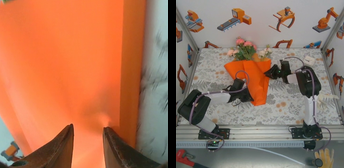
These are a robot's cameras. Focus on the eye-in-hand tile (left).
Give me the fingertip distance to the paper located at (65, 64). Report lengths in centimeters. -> 5.6 cm
